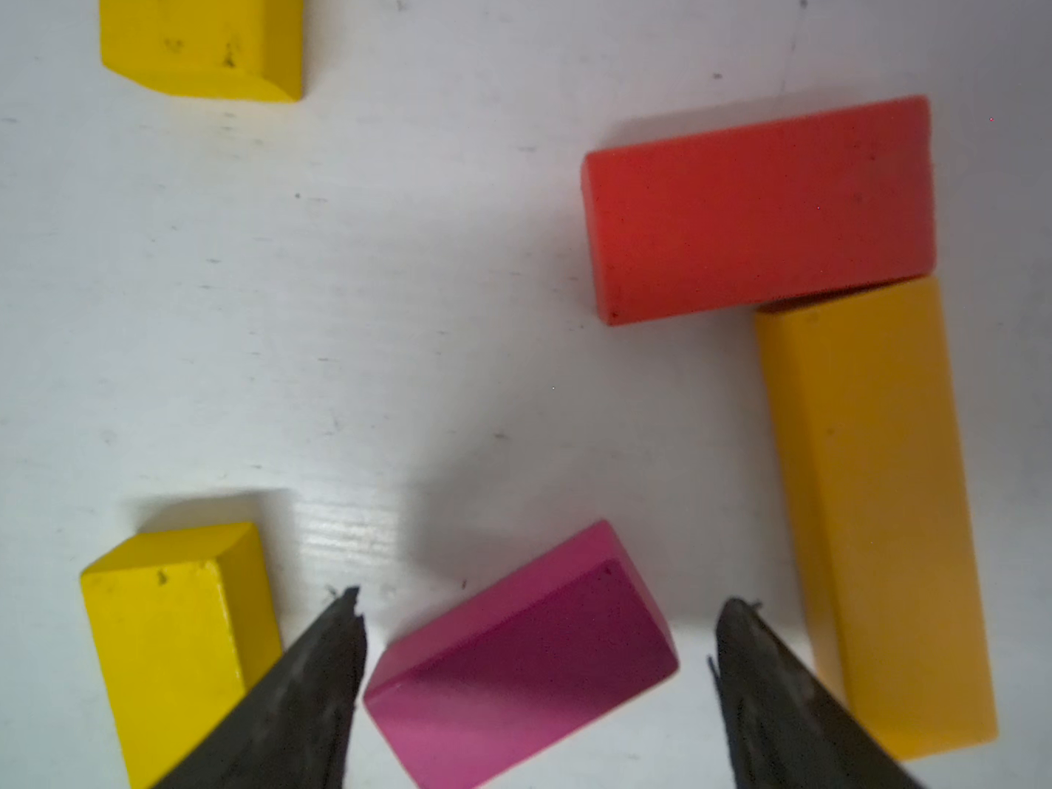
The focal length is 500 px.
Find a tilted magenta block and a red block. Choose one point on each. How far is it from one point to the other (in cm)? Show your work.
Tilted magenta block: at (521, 660), depth ≈ 9.6 cm
Red block: at (759, 209), depth ≈ 8.9 cm
Offset in the image plane ≈ 9.0 cm
Depth offset = 9.6 − 8.9 = 0.7 cm
Straight-line distance = √(offset in the image plane² + depth offset²) = √(9.0² + 0.7²) = 9.0 cm
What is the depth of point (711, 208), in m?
0.089
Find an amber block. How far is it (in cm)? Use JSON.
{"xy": [879, 508], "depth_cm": 9.5}
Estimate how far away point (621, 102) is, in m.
0.099
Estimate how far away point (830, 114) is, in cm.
8.7
